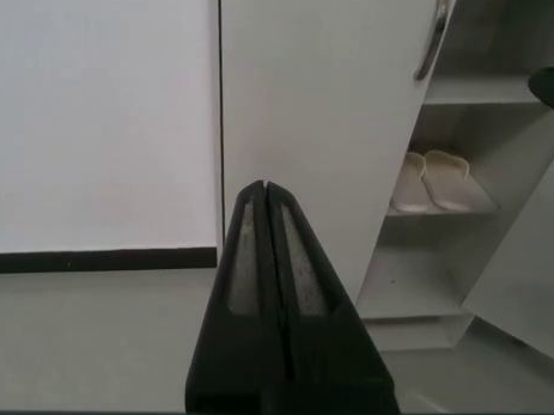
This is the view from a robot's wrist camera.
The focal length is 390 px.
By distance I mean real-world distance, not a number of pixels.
How far are the point at (424,400) and the point at (6,282) from each other? A rough figure will do. Answer in a sentence.
Answer: The estimated distance from the point at (6,282) to the point at (424,400) is 0.94m.
how far the point at (134,187) from the point at (416,361)
A rough figure will do. Answer in a sentence.
Answer: The real-world distance between the point at (134,187) and the point at (416,361) is approximately 0.68m.
Let me know whether the point at (85,257) is farther from the camera than 1.6m.
Answer: nope
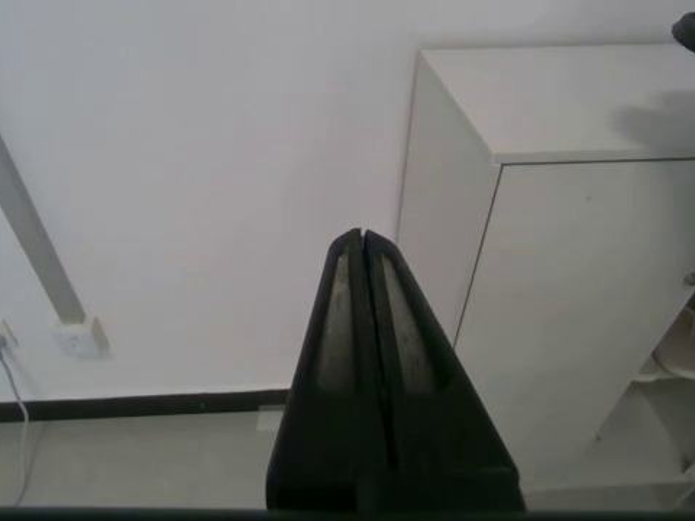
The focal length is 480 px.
How far are the point at (39,440) and the point at (393,29) from each other? A rough figure will do. Answer in a sentence.
Answer: The estimated distance from the point at (393,29) to the point at (39,440) is 0.98m.
how far the point at (149,486) from the point at (194,303)
A rough figure will do. Answer in a sentence.
Answer: The real-world distance between the point at (149,486) and the point at (194,303) is approximately 0.38m.
Let me know whether the point at (60,77) is farther from the camera than 0.4m.
Answer: yep
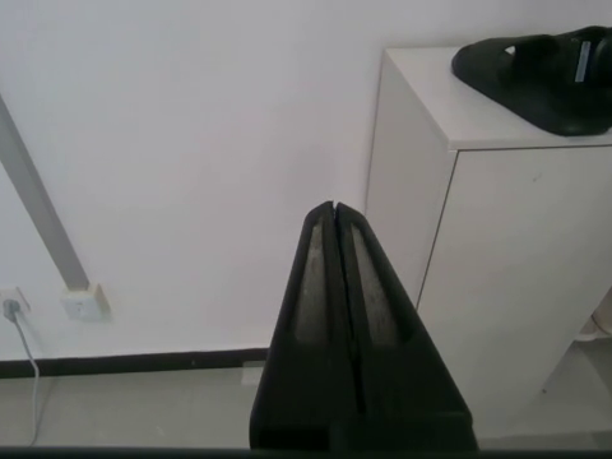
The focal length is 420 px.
How far are the point at (569,306) and the point at (138,125) from each other? A rough figure will do. Answer in a sentence.
Answer: The estimated distance from the point at (138,125) to the point at (569,306) is 0.61m.
how far the point at (341,31) from the point at (256,343)
A rough figure will do. Answer in a sentence.
Answer: The real-world distance between the point at (341,31) and the point at (256,343) is approximately 0.66m.
Let me know whether the point at (10,52) is farther from the camera than 0.96m.
Answer: nope
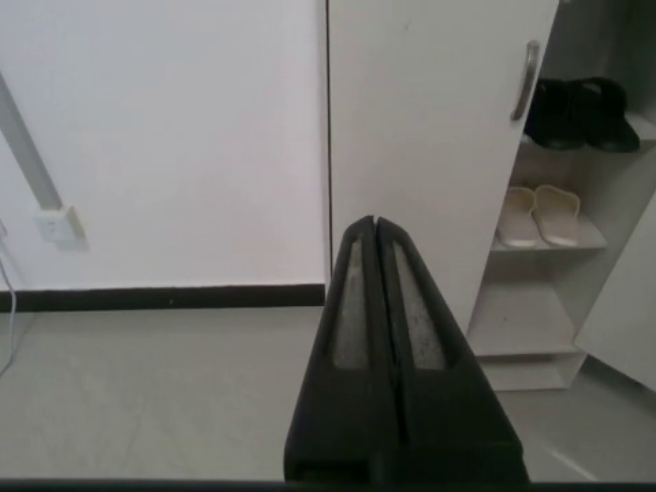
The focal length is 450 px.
How far are the point at (258,125) and the point at (32,157) from each other? A rough figure will do. Answer in a sentence.
Answer: The estimated distance from the point at (32,157) to the point at (258,125) is 0.41m.
how far the point at (7,274) from the point at (18,331)
A rough figure will do. Answer in a sentence.
Answer: The real-world distance between the point at (7,274) and the point at (18,331) is approximately 0.14m.
Let me know whether the point at (18,331) is farther from the camera than 0.5m.
Answer: yep
